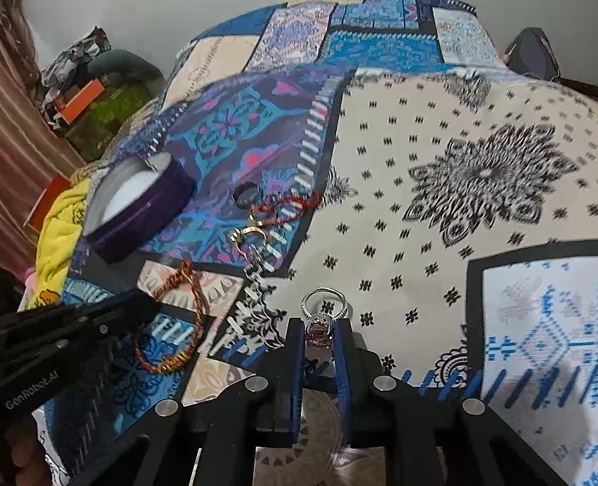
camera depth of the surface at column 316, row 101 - 21 centimetres
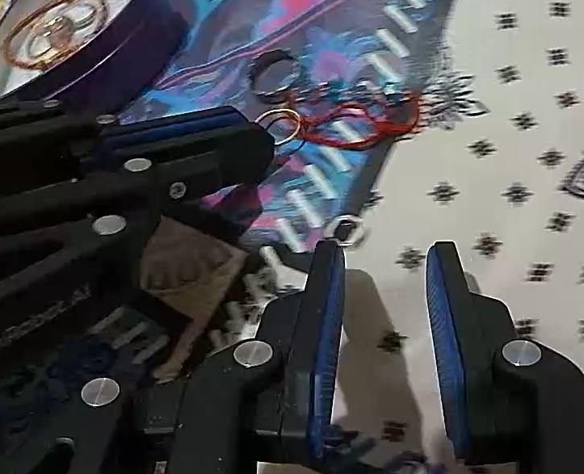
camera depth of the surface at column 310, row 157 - 16 centimetres
